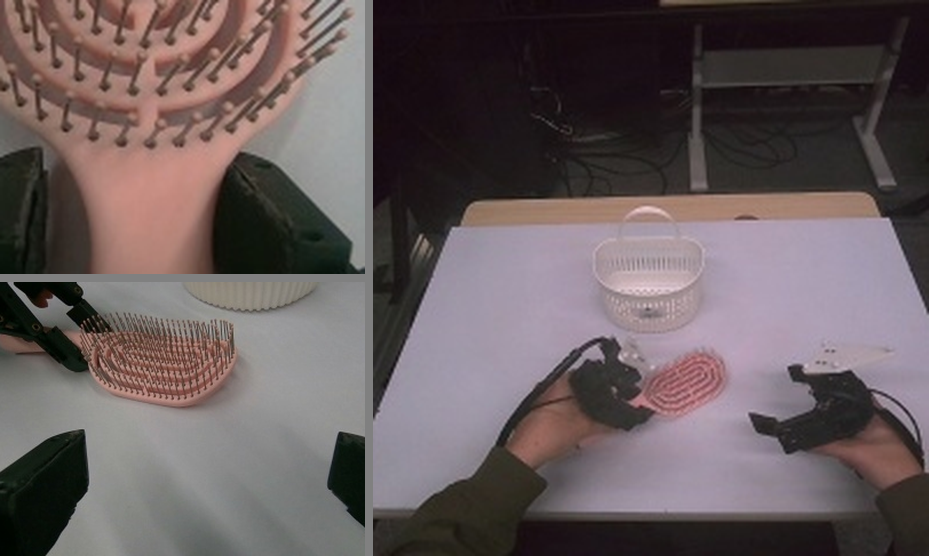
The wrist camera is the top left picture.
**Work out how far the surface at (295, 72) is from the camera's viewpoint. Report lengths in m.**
0.096 m

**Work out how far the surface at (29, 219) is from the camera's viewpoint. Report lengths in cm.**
7.7 cm

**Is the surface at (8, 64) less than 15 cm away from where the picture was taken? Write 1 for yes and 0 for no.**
1

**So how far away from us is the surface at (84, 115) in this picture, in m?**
0.085 m

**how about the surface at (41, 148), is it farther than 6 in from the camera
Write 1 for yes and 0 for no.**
0

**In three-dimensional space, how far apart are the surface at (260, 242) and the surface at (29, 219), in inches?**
1.3 in

